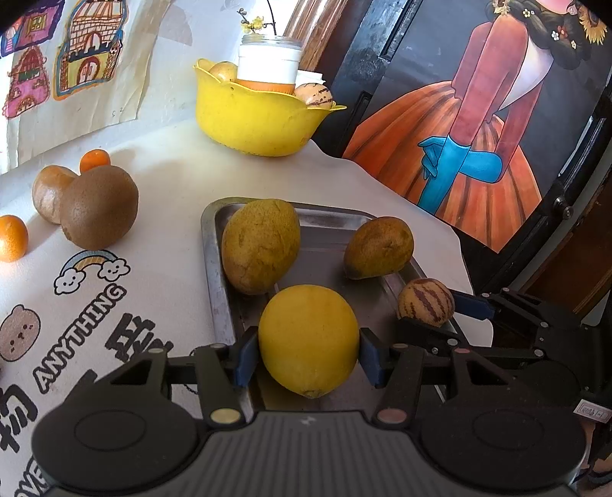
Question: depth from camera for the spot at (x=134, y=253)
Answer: about 7.0 inches

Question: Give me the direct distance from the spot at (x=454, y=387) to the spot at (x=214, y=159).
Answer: about 13.1 inches

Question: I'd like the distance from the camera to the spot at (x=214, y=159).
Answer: about 12.3 inches

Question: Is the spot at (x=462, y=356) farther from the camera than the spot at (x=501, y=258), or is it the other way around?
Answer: the spot at (x=501, y=258)

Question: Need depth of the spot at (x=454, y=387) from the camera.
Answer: about 2.8 inches

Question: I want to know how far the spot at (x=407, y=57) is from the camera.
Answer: about 20.0 inches

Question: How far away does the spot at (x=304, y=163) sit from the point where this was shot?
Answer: about 15.8 inches

